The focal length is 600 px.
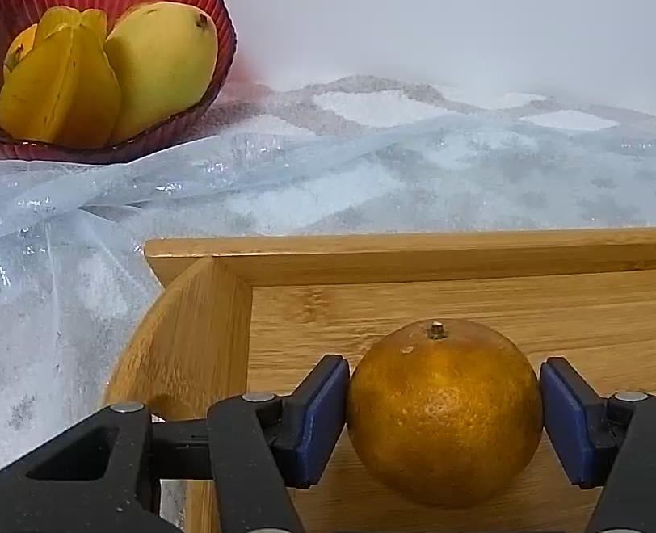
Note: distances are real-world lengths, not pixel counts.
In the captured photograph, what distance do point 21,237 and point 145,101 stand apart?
0.413ft

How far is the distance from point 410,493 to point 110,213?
0.691 ft

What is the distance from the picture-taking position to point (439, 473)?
0.130 meters

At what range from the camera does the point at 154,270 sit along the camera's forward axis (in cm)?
23.1

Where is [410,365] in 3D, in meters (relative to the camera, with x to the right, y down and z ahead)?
(0.019, 0.023, 0.139)

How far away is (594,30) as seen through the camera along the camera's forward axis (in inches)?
19.96

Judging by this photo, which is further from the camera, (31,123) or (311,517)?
(31,123)

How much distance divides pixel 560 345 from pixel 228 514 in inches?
6.69

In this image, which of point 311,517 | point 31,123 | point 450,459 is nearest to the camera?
point 450,459

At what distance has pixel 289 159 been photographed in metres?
0.343

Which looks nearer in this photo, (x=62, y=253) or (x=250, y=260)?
(x=250, y=260)

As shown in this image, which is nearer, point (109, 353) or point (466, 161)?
point (109, 353)

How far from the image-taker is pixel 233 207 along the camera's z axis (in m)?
0.308

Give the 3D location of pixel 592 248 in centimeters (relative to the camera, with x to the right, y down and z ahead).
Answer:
(11.2, -0.7, 23.9)

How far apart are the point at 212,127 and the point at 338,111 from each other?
9.6cm

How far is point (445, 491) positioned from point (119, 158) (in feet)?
0.906

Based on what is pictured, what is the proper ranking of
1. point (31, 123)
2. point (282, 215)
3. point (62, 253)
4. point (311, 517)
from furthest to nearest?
1. point (31, 123)
2. point (282, 215)
3. point (62, 253)
4. point (311, 517)

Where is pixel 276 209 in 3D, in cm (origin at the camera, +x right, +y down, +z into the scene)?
(-2.7, -2.9, 30.8)

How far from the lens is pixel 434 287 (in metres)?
0.239

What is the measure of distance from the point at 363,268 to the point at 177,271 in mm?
74

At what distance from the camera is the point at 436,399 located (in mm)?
131

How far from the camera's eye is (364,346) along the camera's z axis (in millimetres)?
215

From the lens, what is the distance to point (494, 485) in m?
0.132
